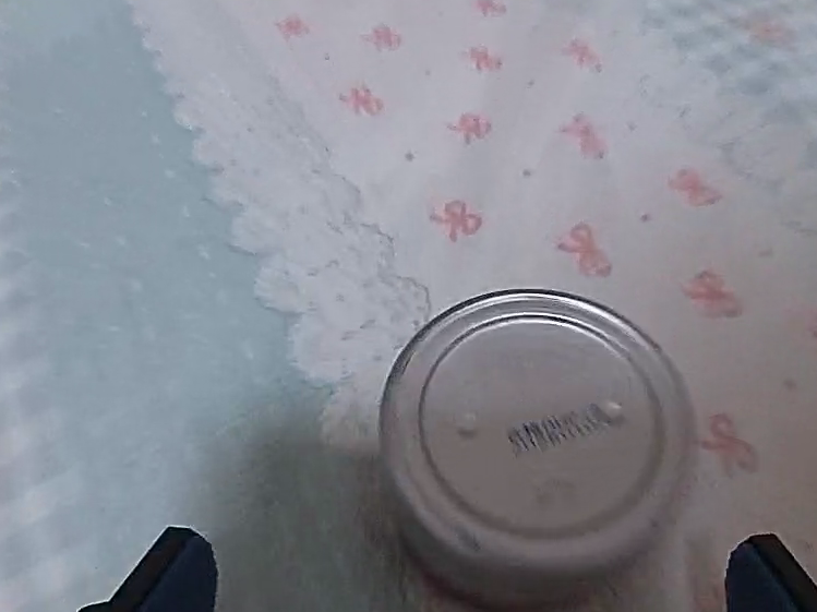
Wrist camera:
estimated width of the round silver-lidded tin: 0.050 meters
